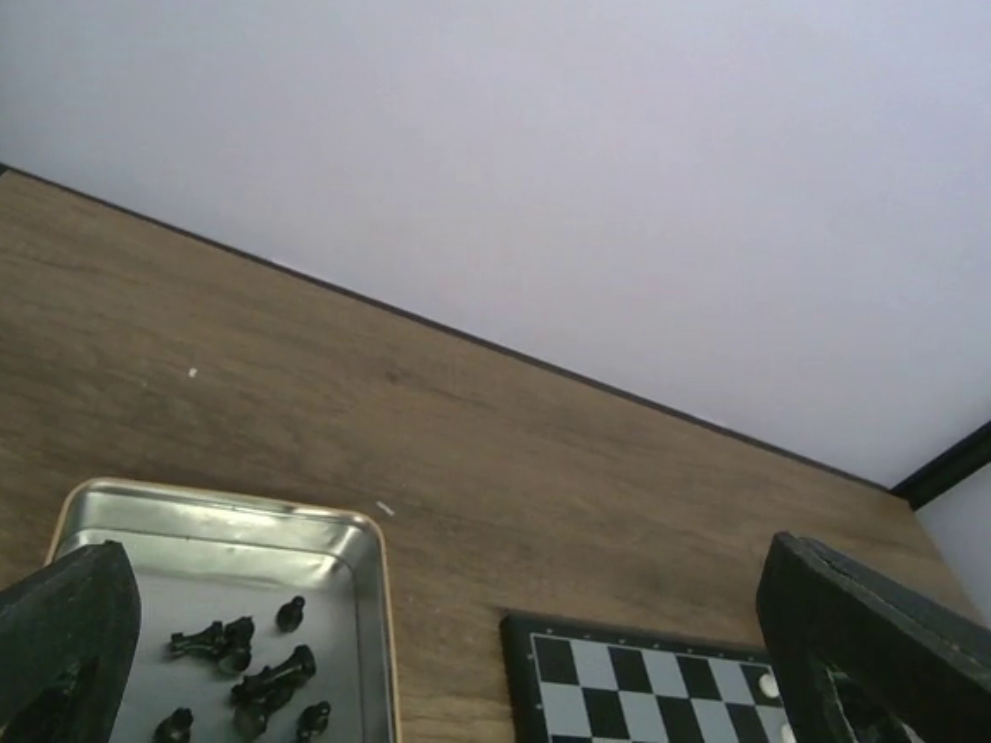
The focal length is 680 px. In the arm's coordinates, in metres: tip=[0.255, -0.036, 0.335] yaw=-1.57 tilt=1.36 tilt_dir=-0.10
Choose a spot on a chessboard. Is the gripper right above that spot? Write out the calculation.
Chessboard: at (586, 683)
Going straight down, the gripper lands: below the picture
Gap right in the picture ≈ 0.247 m
Gap up in the picture ≈ 0.159 m
Picture right, in the arm's axes = (cos(yaw), sin(yaw)) = (cos(-1.57), sin(-1.57)) = (0.001, -1.000)
Picture up, in the arm's axes = (-sin(yaw), cos(yaw)) = (1.000, 0.001)
Move = gap right × picture right + gap up × picture up = 0.247 × (0.001, -1.000) + 0.159 × (1.000, 0.001) = (0.159, -0.247) m
New position = tip + move = (0.255, -0.036) + (0.159, -0.247) = (0.414, -0.283) m
Distance to move = √(0.159² + (-0.247)²) = 0.294 m
Lined up (within 0.02 m)? 0.294 ≥ 0.02, so no
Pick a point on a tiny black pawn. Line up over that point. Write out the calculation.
Tiny black pawn: at (290, 614)
Going straight down, the gripper lands: below the picture
Gap right in the picture ≈ 0.040 m
Gap up in the picture ≈ 0.162 m
Picture right, in the arm's axes = (cos(yaw), sin(yaw)) = (cos(-1.57), sin(-1.57)) = (0.001, -1.000)
Picture up, in the arm's axes = (-sin(yaw), cos(yaw)) = (1.000, 0.001)
Move = gap right × picture right + gap up × picture up = 0.040 × (0.001, -1.000) + 0.162 × (1.000, 0.001) = (0.162, -0.040) m
New position = tip + move = (0.255, -0.036) + (0.162, -0.040) = (0.417, -0.076) m
Distance to move = √(0.162² + (-0.040)²) = 0.167 m
Lined up already (within 0.02 m)? 0.167 ≥ 0.02, so no
